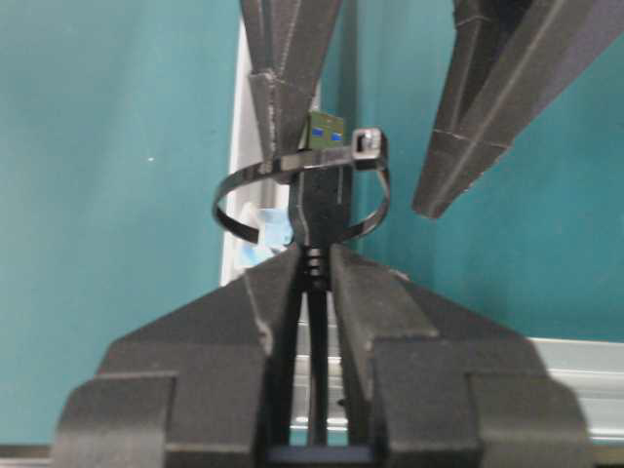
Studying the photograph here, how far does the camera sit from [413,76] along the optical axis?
0.278 m

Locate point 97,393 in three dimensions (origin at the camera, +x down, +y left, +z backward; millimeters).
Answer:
(17, 24, -71)

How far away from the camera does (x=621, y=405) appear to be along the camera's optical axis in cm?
20.6

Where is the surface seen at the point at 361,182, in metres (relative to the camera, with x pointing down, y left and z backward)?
(-0.024, -0.021, -0.253)

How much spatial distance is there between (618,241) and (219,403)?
0.241m

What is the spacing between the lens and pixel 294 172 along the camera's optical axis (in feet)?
0.532

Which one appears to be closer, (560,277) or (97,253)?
(97,253)

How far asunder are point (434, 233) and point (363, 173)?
0.122ft

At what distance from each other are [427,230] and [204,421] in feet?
0.638

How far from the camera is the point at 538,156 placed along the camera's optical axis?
0.274 meters

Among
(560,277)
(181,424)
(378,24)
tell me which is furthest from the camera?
(378,24)

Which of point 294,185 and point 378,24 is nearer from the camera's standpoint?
point 294,185

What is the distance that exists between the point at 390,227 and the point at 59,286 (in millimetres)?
124

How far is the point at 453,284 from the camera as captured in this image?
245 mm

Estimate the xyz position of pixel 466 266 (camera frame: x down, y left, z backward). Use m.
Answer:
(0.010, -0.062, -0.249)

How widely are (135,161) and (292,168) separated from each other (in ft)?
0.330

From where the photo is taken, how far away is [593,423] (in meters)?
0.203

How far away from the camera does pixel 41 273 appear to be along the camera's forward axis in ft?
0.721

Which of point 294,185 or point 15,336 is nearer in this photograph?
point 294,185

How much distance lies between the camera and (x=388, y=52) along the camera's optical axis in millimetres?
280

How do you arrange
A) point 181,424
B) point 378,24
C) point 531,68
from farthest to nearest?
point 378,24
point 531,68
point 181,424

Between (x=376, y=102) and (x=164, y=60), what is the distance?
9.0cm

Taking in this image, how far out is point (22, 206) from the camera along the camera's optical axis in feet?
0.746
